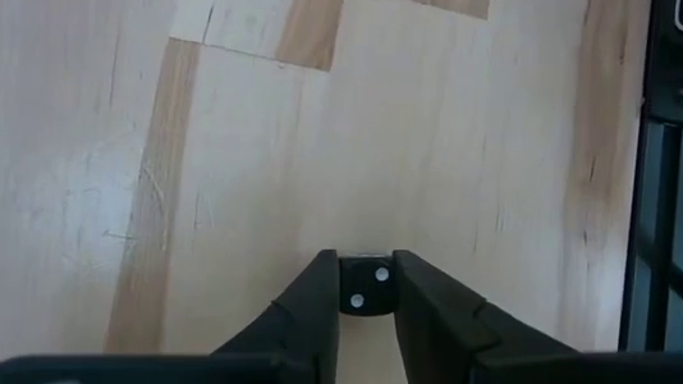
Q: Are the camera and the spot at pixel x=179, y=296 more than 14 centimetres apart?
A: No.
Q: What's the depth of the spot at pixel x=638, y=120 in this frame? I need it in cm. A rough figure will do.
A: Approximately 12 centimetres.
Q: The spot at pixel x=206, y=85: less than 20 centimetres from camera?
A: Yes.
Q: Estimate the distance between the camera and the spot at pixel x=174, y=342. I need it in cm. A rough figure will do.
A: Approximately 10 centimetres.
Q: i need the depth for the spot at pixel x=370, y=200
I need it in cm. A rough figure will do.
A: Approximately 11 centimetres.
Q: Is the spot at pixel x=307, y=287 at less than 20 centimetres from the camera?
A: Yes.
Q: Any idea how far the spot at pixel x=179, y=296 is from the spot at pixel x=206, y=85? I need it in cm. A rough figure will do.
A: Approximately 5 centimetres.
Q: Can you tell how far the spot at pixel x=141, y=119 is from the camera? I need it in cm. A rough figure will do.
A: Approximately 10 centimetres.
